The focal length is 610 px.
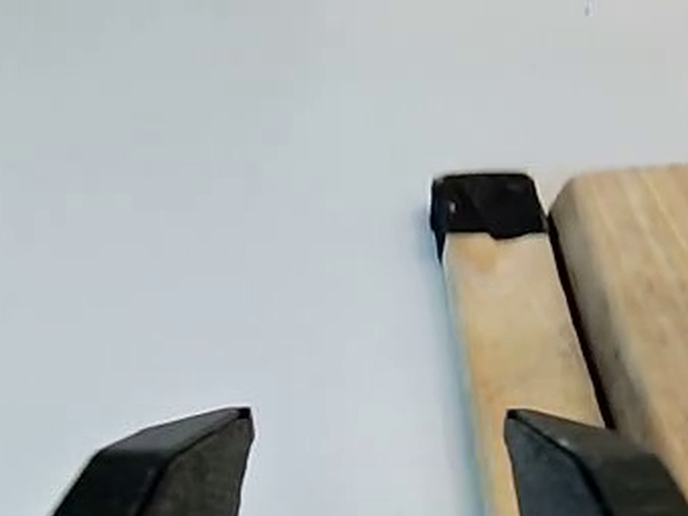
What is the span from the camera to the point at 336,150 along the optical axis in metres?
0.236

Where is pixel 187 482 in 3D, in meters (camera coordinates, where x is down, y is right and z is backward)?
(0.027, -0.019, -0.071)

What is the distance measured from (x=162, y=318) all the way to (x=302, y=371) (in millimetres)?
47

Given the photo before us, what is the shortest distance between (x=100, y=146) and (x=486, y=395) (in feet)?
0.561

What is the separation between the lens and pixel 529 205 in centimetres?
19.4

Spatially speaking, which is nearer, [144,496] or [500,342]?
[144,496]

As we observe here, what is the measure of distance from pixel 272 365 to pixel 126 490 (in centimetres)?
11.2

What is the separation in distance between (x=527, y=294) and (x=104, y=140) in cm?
16.5

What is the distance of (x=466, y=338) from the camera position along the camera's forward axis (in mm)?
163

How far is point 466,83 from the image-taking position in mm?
260

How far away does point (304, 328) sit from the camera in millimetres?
184

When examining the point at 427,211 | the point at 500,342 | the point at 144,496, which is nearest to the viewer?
the point at 144,496

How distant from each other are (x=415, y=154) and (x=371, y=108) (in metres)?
0.031

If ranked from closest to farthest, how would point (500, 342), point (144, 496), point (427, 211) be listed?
point (144, 496) < point (500, 342) < point (427, 211)

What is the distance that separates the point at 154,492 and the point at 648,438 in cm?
11.7

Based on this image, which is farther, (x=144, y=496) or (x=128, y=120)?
(x=128, y=120)

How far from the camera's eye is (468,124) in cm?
24.3

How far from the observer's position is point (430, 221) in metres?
0.204

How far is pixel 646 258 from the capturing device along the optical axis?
6.65 inches

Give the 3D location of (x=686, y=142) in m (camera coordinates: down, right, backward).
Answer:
(-0.041, 0.125, -0.232)

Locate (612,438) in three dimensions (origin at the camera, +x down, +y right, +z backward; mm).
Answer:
(22, 33, -72)

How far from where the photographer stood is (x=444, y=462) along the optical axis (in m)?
0.153

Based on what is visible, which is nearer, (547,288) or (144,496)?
(144,496)
